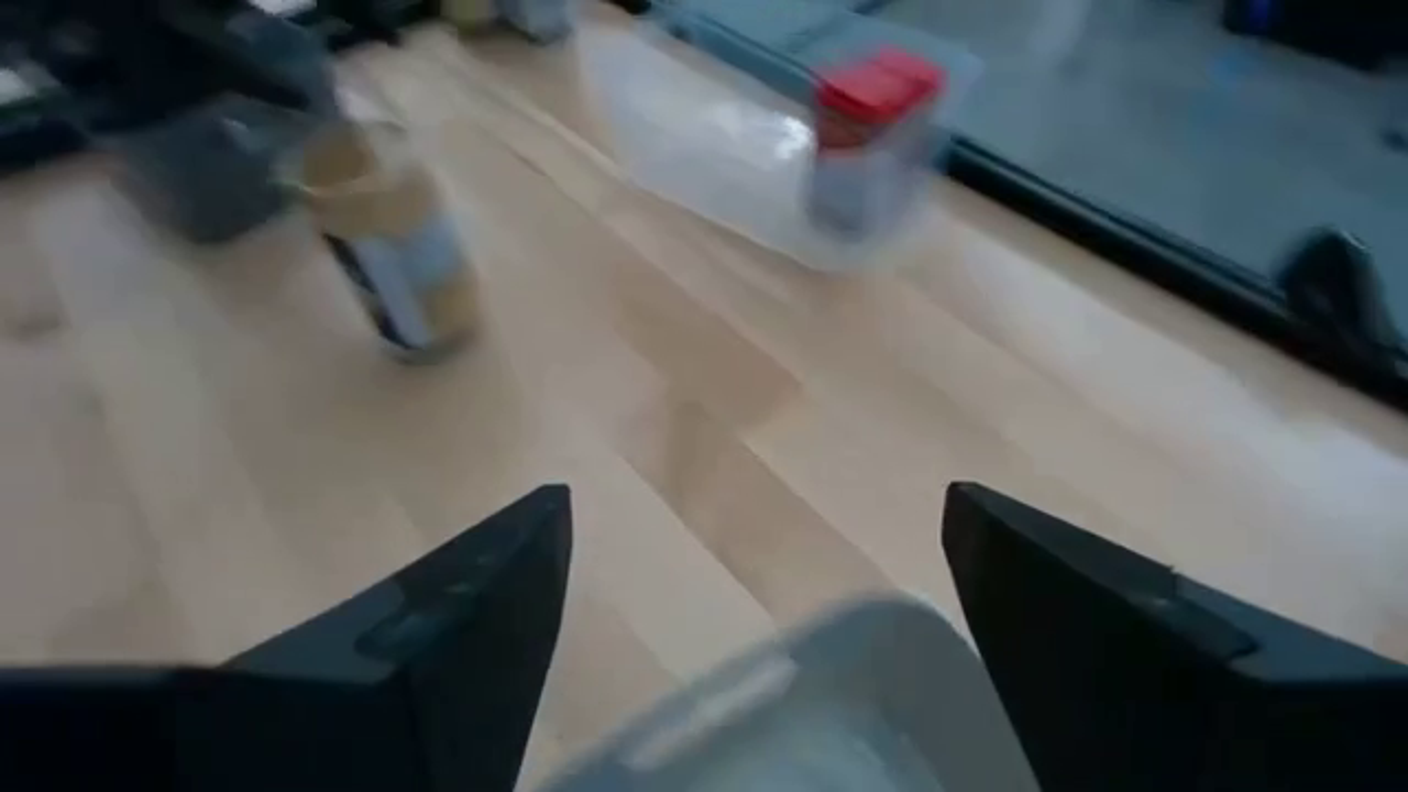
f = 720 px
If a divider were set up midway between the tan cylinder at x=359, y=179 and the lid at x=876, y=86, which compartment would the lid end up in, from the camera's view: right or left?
Right.
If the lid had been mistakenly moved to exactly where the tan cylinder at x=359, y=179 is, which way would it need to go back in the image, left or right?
Right.
